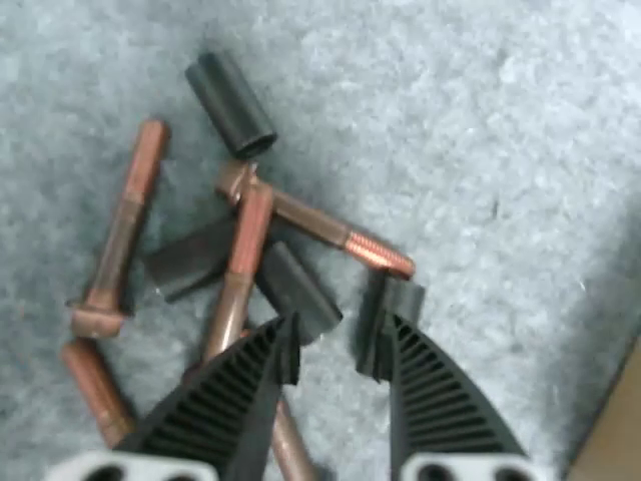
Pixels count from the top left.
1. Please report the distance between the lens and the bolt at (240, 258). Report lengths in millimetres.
Approx. 140 mm.
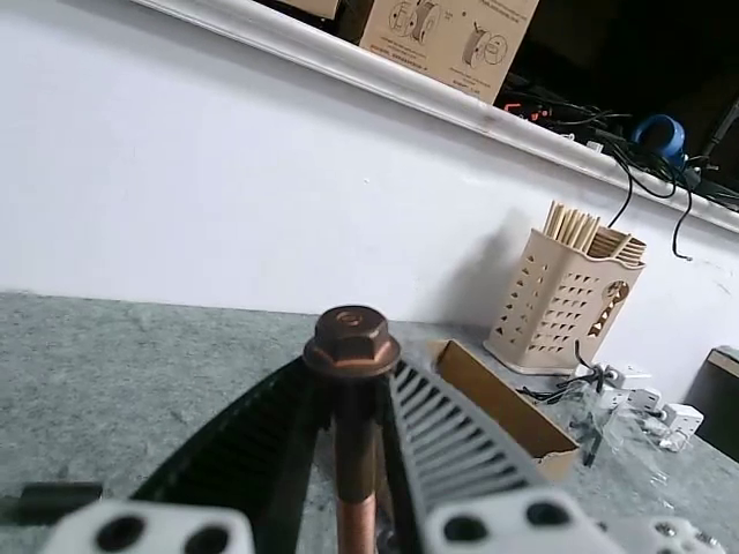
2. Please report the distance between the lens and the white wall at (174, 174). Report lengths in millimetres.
Approx. 445 mm.
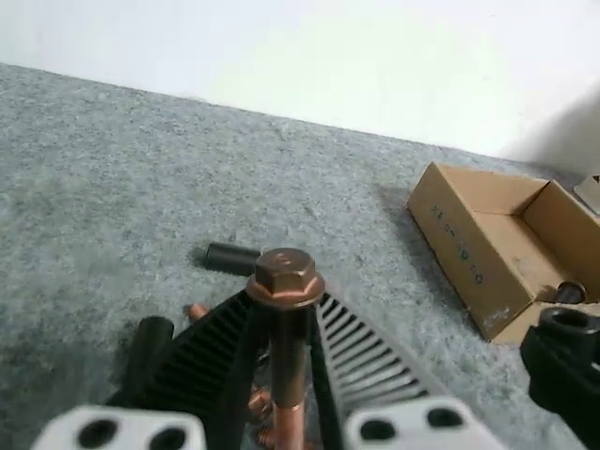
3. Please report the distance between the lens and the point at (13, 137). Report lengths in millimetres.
Approx. 316 mm.
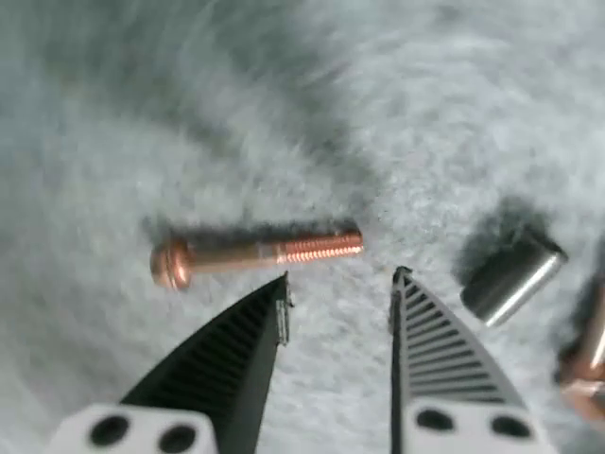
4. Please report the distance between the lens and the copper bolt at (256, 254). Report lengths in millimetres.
Approx. 154 mm.
